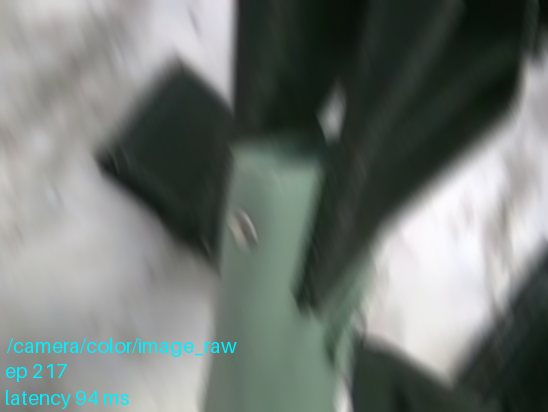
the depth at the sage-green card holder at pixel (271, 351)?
That's 16.5 centimeters.

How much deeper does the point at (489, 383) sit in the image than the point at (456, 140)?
by 24.6 centimeters

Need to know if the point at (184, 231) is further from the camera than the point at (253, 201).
yes

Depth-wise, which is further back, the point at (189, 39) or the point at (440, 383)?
It's the point at (189, 39).

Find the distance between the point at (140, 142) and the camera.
30.6 centimeters.

